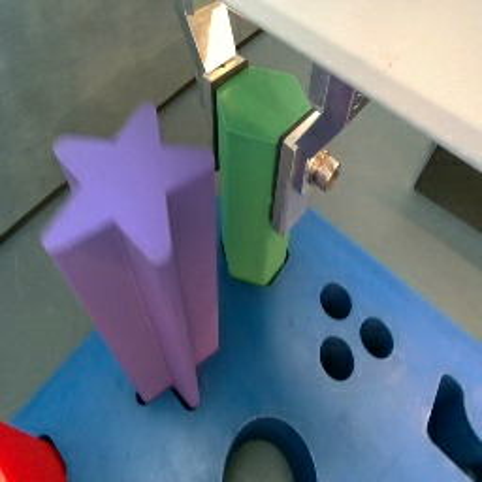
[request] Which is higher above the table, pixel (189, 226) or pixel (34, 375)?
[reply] Pixel (189, 226)
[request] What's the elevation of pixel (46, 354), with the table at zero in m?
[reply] 0.000 m
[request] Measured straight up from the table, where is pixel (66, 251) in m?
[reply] 0.148 m
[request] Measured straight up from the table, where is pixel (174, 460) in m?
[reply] 0.050 m
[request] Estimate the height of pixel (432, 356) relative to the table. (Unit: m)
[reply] 0.051 m
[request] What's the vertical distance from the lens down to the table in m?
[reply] 0.207 m
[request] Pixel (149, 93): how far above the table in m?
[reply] 0.016 m
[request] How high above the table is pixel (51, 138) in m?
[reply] 0.029 m
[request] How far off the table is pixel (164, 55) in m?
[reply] 0.030 m
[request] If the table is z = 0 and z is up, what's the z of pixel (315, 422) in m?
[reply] 0.050 m
